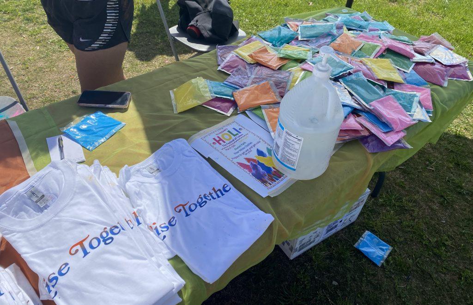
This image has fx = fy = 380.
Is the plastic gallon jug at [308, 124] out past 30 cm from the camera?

yes

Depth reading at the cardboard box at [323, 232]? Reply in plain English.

The distance between the camera and the cardboard box at [323, 232] comes out to 119.8 cm.

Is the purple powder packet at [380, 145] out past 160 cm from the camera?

no

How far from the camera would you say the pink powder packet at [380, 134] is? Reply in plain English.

The pink powder packet at [380, 134] lies at roughly 95.5 cm from the camera.

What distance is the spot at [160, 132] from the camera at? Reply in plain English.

Relative to the camera, the spot at [160, 132] sits at a depth of 98.2 cm.

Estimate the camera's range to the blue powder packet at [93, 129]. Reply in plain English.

The distance from the camera to the blue powder packet at [93, 129] is 97.4 cm.

